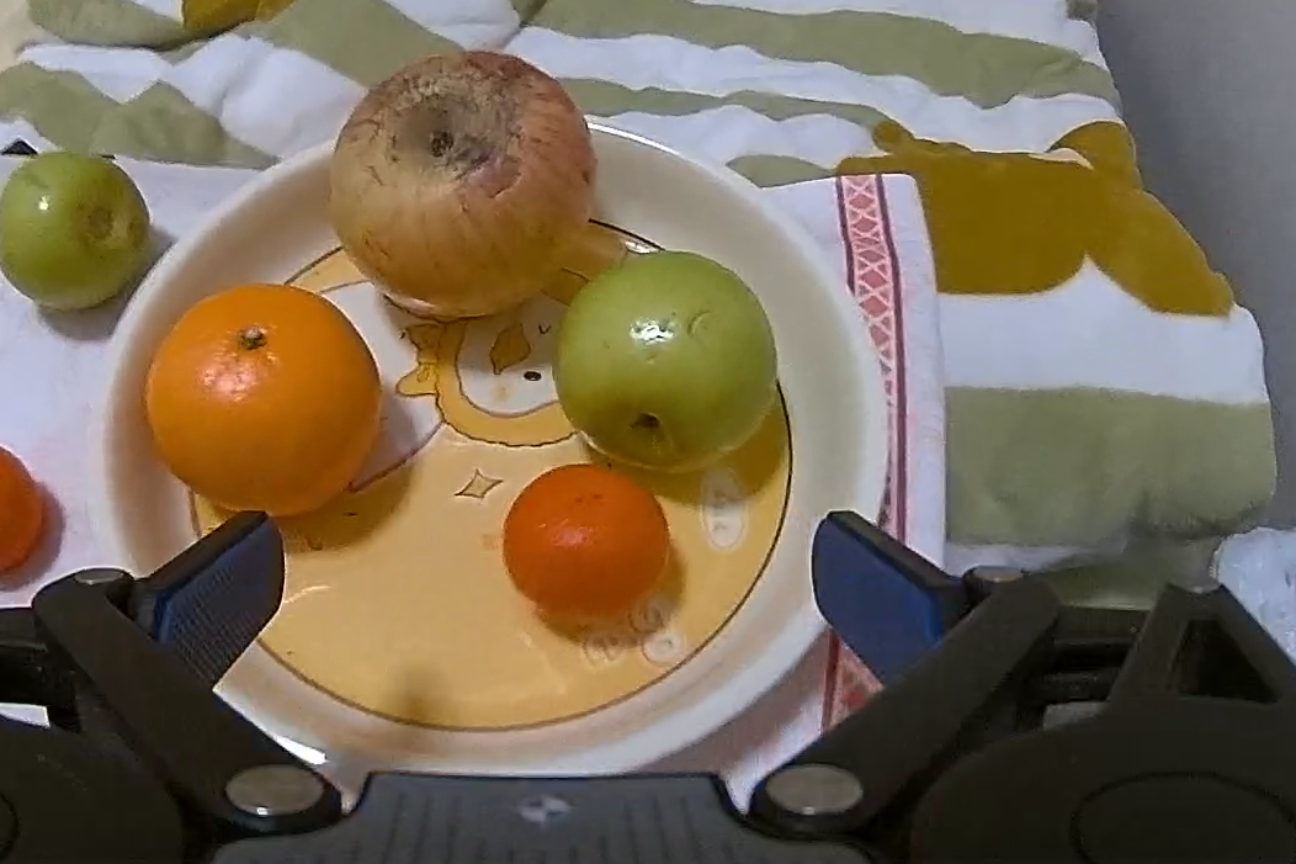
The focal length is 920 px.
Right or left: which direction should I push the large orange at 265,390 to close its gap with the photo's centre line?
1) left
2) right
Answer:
2
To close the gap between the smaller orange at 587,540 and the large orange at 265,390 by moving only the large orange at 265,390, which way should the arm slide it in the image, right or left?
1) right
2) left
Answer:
1
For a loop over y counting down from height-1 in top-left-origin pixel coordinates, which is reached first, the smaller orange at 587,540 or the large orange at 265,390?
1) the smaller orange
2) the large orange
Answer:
1
